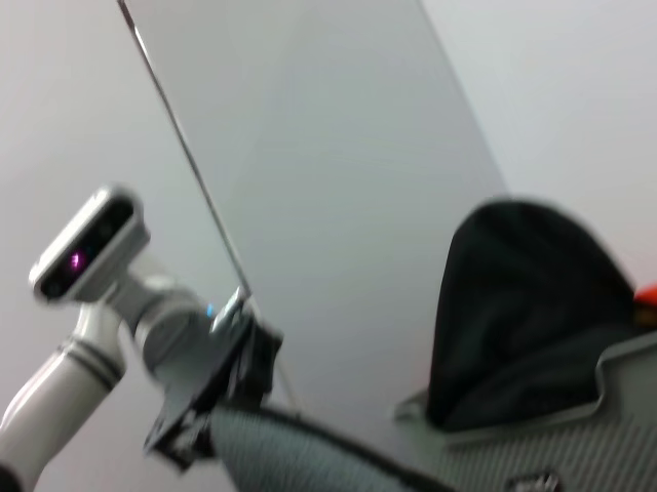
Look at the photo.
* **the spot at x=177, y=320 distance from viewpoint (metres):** 0.47
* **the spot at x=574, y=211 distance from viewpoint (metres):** 0.83
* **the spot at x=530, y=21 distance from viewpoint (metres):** 0.75
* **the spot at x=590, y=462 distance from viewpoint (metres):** 0.50
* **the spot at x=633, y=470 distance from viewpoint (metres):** 0.48
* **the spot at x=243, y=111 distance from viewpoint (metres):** 0.81
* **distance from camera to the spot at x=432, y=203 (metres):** 0.85
